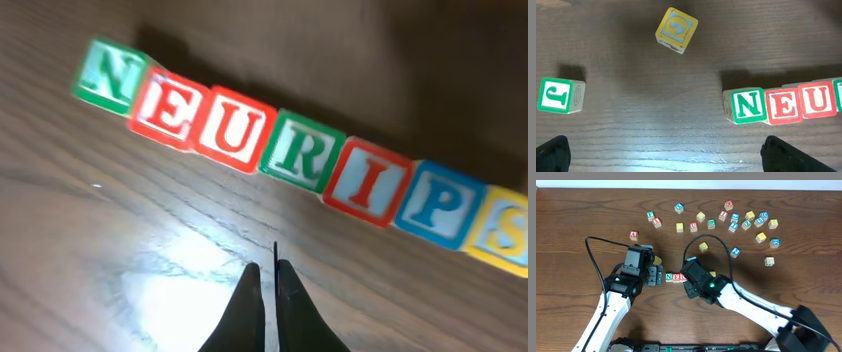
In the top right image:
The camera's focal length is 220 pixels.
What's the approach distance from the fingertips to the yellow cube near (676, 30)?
12.1cm
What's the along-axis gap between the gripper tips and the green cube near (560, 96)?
9.5cm
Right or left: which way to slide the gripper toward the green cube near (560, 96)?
left
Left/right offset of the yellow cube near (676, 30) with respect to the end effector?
right 1.2cm
